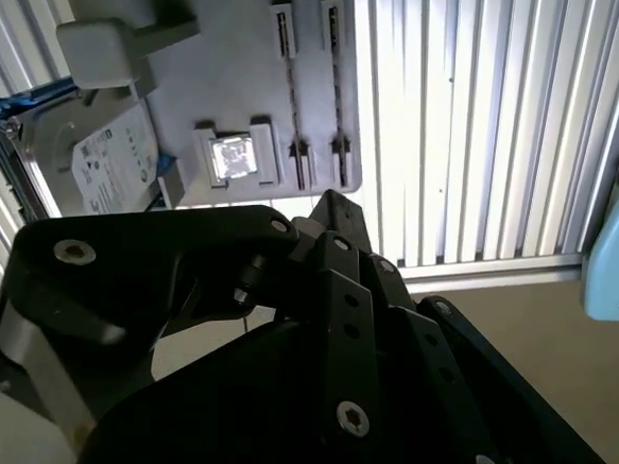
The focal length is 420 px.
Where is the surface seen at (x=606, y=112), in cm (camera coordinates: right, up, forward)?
(25.0, 10.1, 34.4)

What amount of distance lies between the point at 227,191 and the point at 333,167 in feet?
0.325

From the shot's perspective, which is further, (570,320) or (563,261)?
(570,320)

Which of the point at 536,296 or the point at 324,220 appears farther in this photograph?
the point at 536,296

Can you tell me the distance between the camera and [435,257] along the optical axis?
0.431 meters

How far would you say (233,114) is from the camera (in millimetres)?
347

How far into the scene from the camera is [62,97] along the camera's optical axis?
0.798ft

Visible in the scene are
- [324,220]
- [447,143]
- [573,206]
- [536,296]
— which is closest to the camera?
[324,220]

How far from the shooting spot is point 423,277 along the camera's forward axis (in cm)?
44.3

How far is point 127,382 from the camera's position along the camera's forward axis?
7.1cm

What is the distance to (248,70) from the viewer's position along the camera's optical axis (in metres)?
0.328

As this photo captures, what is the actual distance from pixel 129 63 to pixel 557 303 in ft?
1.563

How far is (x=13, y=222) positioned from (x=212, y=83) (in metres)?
0.255

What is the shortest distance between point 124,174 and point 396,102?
219 millimetres

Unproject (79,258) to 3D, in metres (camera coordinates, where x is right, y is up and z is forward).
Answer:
(-0.041, -0.005, 0.075)

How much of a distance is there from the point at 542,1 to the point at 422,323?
316mm

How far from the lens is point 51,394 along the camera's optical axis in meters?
0.070

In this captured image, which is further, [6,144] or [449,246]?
[449,246]

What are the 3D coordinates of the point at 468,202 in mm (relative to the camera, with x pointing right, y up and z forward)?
(151, 28, 393)

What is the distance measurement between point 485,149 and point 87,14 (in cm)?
33.6

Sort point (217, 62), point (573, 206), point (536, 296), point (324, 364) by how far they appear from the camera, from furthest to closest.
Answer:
point (536, 296), point (573, 206), point (217, 62), point (324, 364)

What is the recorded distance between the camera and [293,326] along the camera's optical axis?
8.7cm

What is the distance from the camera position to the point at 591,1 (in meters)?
0.301
